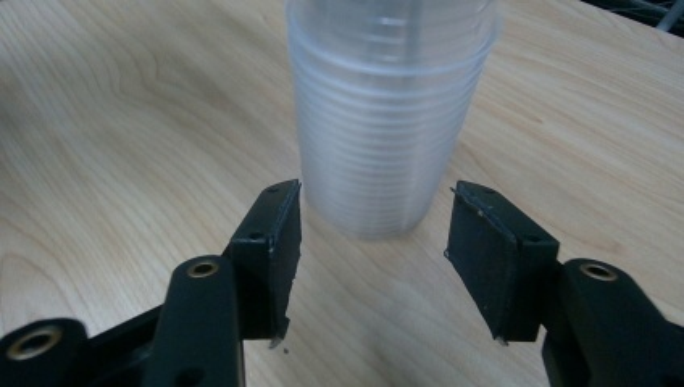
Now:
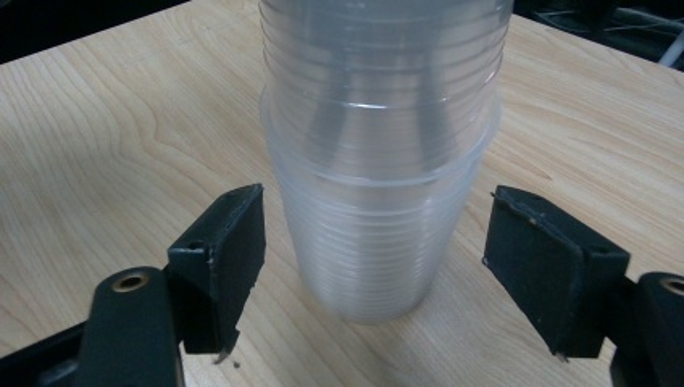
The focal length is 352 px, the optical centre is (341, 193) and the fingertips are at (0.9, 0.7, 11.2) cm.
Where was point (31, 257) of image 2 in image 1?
[39, 183]
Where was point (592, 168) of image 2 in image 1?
[580, 114]
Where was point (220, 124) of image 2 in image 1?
[222, 67]
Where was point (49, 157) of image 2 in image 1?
[48, 93]
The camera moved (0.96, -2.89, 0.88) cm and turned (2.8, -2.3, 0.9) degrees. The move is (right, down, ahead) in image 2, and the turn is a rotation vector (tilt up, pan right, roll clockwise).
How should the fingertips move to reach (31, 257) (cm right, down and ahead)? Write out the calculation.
Same point in image 1: (39, 183)
Lens distortion: small
Without the rotation = (39, 183) rotated by (-2.8, 2.3, -0.9) degrees = (63, 205)
Shift in y = 205 - 257 = -52 px
Pixels from centre = 205 - 193 = 12 px
Depth = (focal length · move down - pixels from centre · move ahead) / shift = (352 · (-2.89) - 12 · 0.88) / (-52) = (-1017.28 - 10.56) / (-52) = -1027.84 / (-52) = 19.8 cm
Right of the camera ≈ -17.6 cm
Down from the camera ≈ 3.7 cm
From the fingertips = (right, down, depth) - fingertips = (-17.6, 3.7, 19.8) - (0.9, 0.7, 11.2) = (-18.5, 3.0, 8.6) cm
Between the fingers? no
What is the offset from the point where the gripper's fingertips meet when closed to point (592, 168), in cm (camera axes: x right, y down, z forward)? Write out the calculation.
Same point in image 1: (580, 114)
Lens distortion: small
Without the rotation = (580, 114) rotated by (-2.8, 2.3, -0.9) degrees = (597, 126)
Shift in y = 126 - 168 = -42 px
Pixels from centre = 126 - 193 = -67 px
Depth = (focal length · move down - pixels from centre · move ahead) / shift = (352 · (-2.89) - (-67) · 0.88) / (-42) = (-1017.28 - (-58.96)) / (-42) = -958.32 / (-42) = 22.8 cm
Right of the camera ≈ 16.4 cm
Down from the camera ≈ -1.6 cm
From the fingertips = (right, down, depth) - fingertips = (16.4, -1.6, 22.8) - (0.9, 0.7, 11.2) = (15.5, -2.3, 11.6) cm
Between the fingers? no
